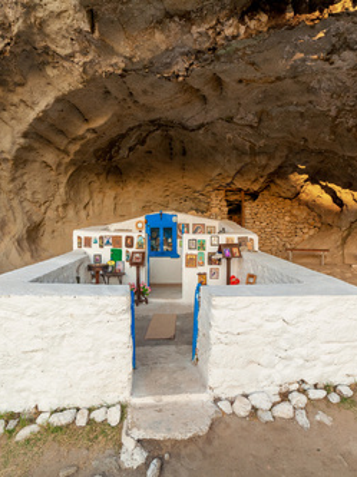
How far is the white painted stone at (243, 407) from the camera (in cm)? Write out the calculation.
Endpoints: (242, 396), (242, 417)
True size ≈ 21.4 cm
Size in the image = 417 - 396 = 21 px
Focal length ≈ 290 px
Depth = focal length × true size / size in the image = 290 × 21.4 / 21 = 295.5 cm
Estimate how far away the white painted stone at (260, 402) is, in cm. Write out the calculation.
Endpoints: (249, 400), (272, 400)
True size ≈ 23.4 cm
Size in the image = 272 - 249 = 23 px
Depth = focal length × true size / size in the image = 290 × 23.4 / 23 = 295.0 cm
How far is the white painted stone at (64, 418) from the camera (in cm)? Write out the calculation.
Endpoints: (48, 421), (76, 415)
True size ≈ 28.1 cm
Size in the image = √((76 - 48)² + (421 - 415)²) = 29 px
Depth = focal length × true size / size in the image = 290 × 28.1 / 29 = 281.0 cm
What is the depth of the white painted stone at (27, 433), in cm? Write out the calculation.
Endpoints: (14, 440), (39, 425)
True size ≈ 27.3 cm
Size in the image = √((39 - 14)² + (440 - 425)²) = 29 px
Depth = focal length × true size / size in the image = 290 × 27.3 / 29 = 273.0 cm
